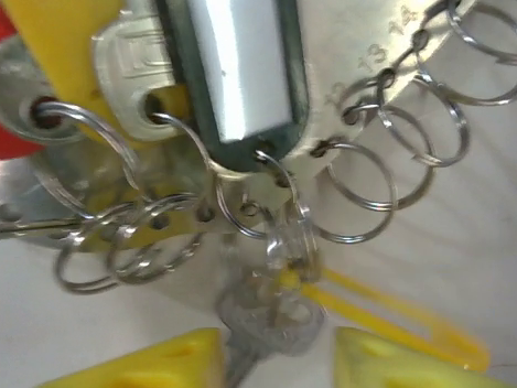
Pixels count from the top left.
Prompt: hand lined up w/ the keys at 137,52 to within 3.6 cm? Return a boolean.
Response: False

